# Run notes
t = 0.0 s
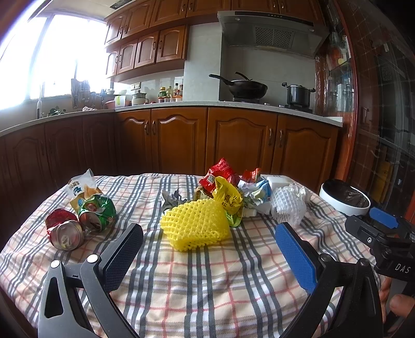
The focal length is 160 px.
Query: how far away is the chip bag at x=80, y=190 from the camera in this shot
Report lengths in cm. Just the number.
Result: 29.2
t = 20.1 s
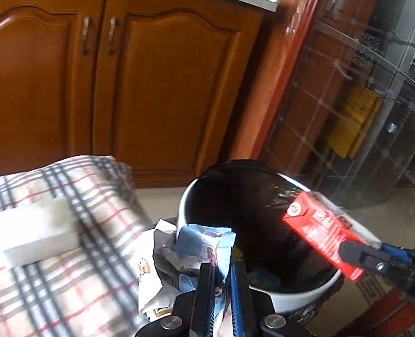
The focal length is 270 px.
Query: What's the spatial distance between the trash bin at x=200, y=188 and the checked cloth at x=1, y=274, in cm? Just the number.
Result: 24.0
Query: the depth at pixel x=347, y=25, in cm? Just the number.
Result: 59.2
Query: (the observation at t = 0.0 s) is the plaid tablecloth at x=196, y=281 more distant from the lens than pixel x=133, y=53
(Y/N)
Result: N
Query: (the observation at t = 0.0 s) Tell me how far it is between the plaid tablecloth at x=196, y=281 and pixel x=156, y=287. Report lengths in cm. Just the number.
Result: 6.1
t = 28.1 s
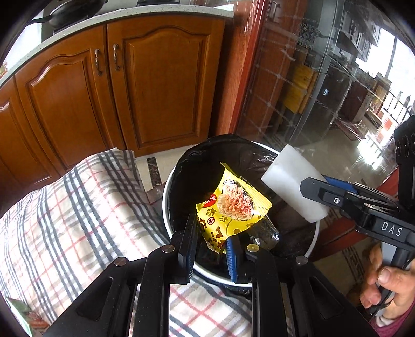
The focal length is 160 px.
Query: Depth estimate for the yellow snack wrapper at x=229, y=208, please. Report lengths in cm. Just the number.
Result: 10.9
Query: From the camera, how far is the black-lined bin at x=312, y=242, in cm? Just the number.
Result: 15.5
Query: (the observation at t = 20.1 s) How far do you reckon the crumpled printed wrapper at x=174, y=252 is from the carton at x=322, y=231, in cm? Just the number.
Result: 13.4
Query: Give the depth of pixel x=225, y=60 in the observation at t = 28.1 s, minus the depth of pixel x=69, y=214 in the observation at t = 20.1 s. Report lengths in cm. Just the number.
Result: 35.1
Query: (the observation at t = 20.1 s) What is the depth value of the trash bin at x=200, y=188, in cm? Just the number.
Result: 31.3
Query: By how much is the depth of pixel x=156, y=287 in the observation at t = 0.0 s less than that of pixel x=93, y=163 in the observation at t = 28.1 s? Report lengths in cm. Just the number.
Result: 3.9
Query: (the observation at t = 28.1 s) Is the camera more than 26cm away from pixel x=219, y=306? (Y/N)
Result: N
